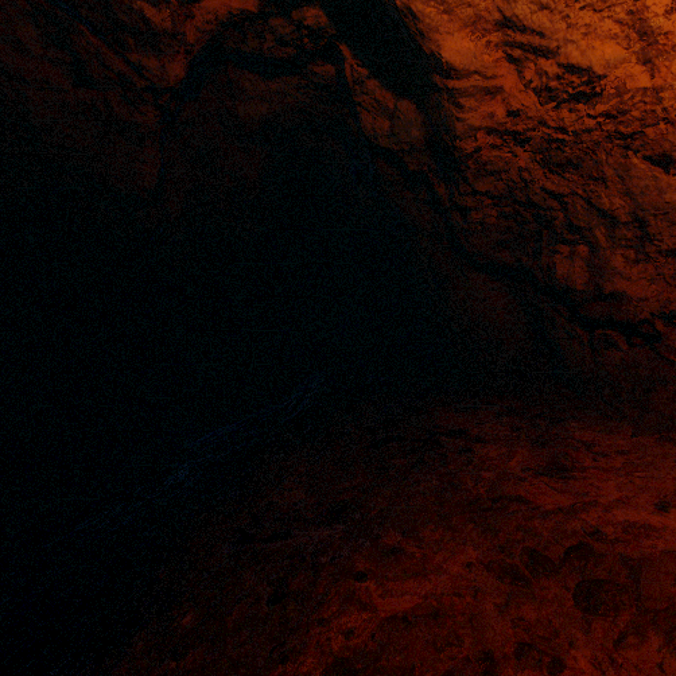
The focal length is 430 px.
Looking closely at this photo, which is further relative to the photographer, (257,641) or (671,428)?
(671,428)

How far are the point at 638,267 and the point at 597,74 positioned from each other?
1.37 m

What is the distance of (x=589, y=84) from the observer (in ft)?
9.46

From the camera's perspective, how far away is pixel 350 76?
13.3 ft

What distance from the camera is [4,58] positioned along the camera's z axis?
3340 mm

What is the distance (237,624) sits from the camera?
6.44 feet

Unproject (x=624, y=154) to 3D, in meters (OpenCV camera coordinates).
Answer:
(2.06, -1.32, 2.92)

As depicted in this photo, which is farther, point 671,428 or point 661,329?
point 661,329

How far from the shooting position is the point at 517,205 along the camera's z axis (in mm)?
3737

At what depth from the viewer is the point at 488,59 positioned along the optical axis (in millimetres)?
3264

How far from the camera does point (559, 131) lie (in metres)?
3.22

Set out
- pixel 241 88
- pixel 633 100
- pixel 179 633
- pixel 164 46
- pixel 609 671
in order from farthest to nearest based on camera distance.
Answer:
pixel 241 88 → pixel 164 46 → pixel 633 100 → pixel 179 633 → pixel 609 671

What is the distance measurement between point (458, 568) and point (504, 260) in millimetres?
2960

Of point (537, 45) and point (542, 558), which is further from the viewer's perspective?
point (537, 45)

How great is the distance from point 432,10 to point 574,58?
3.60ft

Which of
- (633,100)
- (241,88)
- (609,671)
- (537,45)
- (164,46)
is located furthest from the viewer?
(241,88)

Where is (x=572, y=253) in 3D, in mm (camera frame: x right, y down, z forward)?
(1915, -689, 3364)

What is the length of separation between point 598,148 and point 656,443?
2111 mm

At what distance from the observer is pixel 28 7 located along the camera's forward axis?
3.18m

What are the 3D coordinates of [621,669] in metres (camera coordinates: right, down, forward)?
(0.96, 1.11, 1.43)

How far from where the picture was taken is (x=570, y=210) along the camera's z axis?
335cm

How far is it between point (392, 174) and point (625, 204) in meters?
2.21

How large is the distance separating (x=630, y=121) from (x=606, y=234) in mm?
781
